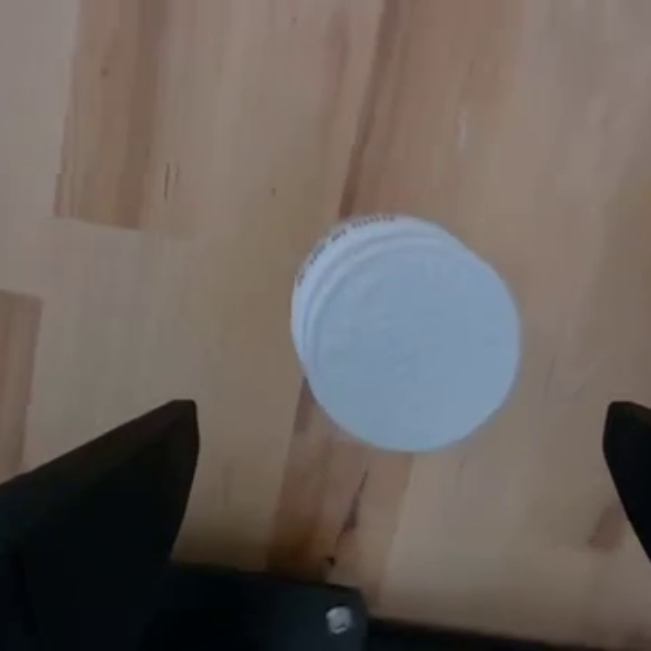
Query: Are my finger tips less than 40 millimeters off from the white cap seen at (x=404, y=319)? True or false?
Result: True
